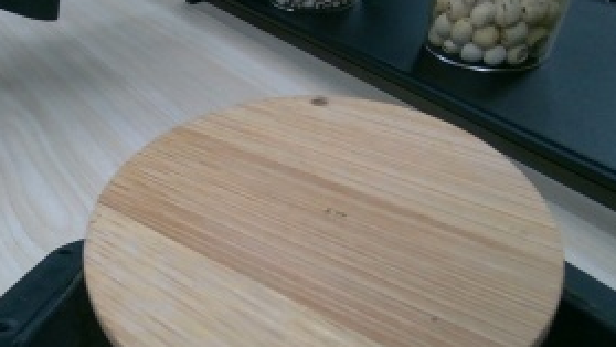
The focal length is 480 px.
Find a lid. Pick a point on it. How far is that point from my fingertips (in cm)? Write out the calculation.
Where the fingertips would meet: at (288, 258), depth ≈ 11.2 cm
Lid: at (325, 255), depth ≈ 7.2 cm
Ahead = object depth - fingertip depth = 7.2 - 11.2 = -4.0 cm
Right of the fingertips ≈ 0.2 cm
Down from the fingertips ≈ -0.3 cm
Straight-line distance = √(ahead² + right² + down²) = √((-4.0)² + 0.2² + (-0.3)²) = 4.0 cm
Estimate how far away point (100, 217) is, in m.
0.081
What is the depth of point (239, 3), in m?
0.378
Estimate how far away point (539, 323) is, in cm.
6.2
